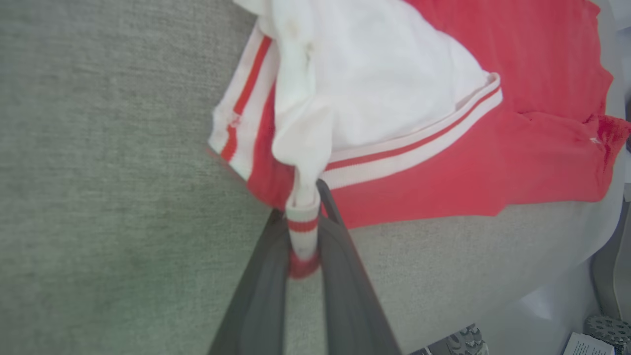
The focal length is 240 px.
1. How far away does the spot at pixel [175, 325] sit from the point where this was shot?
100 millimetres.
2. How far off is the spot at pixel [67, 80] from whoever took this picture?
79 millimetres.
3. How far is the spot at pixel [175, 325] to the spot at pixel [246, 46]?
122 millimetres.
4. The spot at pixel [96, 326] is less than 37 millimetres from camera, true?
No.
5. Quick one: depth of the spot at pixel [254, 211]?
108 millimetres.
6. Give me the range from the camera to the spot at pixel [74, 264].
83 millimetres.
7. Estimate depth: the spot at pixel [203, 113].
98 millimetres.
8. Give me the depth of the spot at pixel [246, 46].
104 millimetres.
